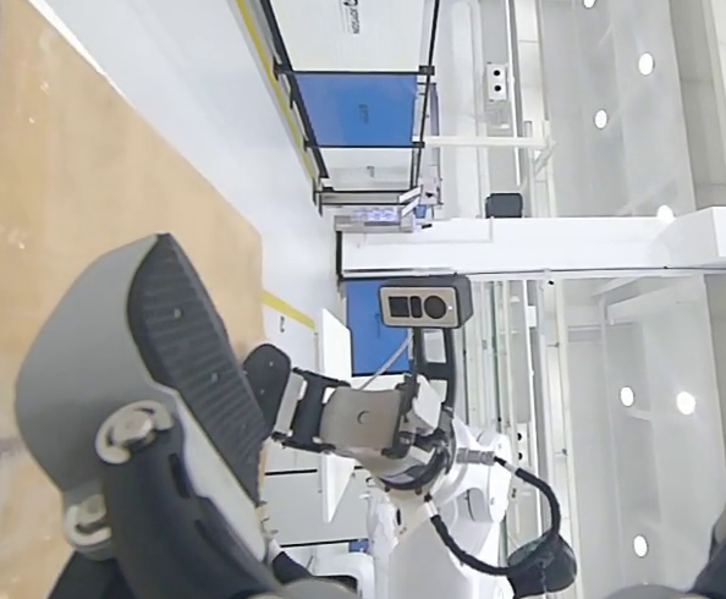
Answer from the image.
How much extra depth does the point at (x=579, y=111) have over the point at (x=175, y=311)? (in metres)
6.45 m
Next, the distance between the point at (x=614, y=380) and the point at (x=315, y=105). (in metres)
4.43 m
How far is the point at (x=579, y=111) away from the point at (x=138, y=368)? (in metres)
7.33 m
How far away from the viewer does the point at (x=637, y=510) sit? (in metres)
6.05 m
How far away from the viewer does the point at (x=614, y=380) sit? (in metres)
6.38 m
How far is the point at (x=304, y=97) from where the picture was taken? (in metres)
4.48 m
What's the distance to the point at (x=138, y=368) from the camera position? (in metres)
0.09 m
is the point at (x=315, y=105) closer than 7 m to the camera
Yep
